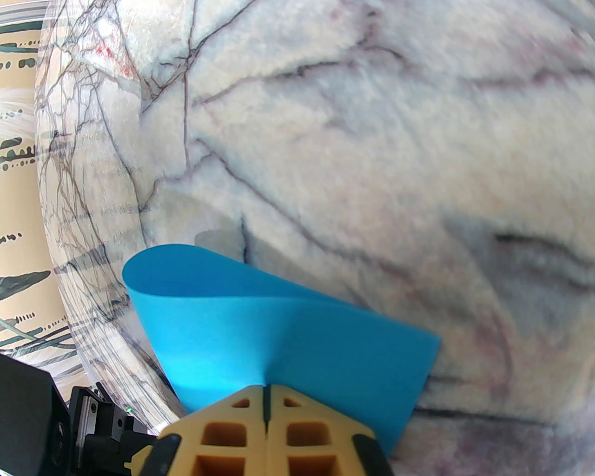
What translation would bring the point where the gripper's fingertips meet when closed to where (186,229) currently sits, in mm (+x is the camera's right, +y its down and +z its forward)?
(-29, -53, 10)

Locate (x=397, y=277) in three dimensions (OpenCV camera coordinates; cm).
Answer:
(2.4, 0.7, 5.5)

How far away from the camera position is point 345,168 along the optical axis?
57 mm

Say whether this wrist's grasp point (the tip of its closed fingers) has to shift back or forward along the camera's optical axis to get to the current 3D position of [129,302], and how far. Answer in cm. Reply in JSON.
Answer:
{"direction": "forward", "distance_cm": 7.6}

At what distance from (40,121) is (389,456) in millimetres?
511

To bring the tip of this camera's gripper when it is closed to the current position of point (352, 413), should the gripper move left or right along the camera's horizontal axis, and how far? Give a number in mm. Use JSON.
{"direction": "right", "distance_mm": 19}

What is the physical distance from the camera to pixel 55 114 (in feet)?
0.770

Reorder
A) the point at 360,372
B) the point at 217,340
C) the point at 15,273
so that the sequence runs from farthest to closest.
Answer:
the point at 15,273 > the point at 217,340 > the point at 360,372

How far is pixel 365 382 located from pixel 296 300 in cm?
2.6

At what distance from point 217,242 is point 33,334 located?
74.3cm

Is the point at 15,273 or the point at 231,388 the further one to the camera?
the point at 15,273

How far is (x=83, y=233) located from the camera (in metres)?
0.211

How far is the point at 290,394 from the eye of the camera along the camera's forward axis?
0.079 metres

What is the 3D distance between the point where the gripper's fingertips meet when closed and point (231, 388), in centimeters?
1.6

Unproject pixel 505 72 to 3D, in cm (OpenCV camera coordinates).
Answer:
(3.7, -2.6, 3.1)

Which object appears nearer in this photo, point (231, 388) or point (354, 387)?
point (354, 387)

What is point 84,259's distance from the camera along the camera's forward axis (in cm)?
23.1

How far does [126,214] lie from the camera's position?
135mm

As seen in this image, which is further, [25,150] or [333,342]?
[25,150]

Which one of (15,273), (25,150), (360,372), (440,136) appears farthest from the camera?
(15,273)

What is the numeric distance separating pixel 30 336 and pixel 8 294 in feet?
0.408

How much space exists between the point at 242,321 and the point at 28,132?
64.6 cm

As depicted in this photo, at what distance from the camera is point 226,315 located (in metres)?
0.080

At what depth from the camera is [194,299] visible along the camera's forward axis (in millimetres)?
81

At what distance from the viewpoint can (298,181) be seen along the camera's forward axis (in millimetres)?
65

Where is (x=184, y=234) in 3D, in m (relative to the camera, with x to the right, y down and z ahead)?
(-0.028, -0.002, 0.102)

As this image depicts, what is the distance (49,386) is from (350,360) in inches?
3.58
